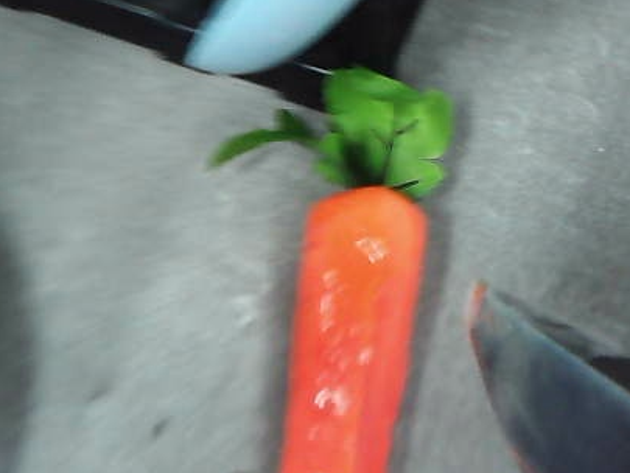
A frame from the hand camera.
The remaining forward travel before the fingers are even with the carrot at (366,232) is 3 inches.
